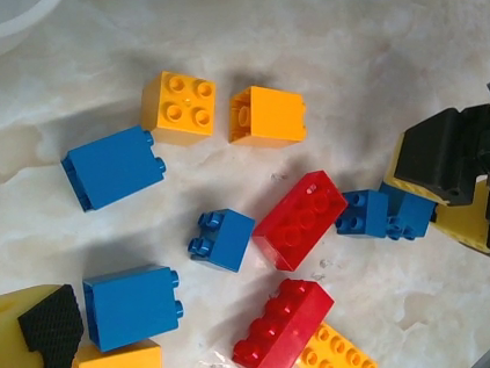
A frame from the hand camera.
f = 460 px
If the photo is rotated 180 degrees, on which side of the orange-yellow brick at (330, 360) does the blue brick at (109, 168) appear, right or left?
(a) left
(b) right
Answer:
(b) right
Which side of the red lego at (287, 233) is the inner side, facing the blue brick at (109, 168), in the image, right or left?
(a) right
(b) left
Answer:
(b) left
If I flick the orange-yellow brick at (330, 360) sideways toward whichever left-or-right border of the image is closest, does it go left or right?
(a) right
(b) left
Answer:
(a) right
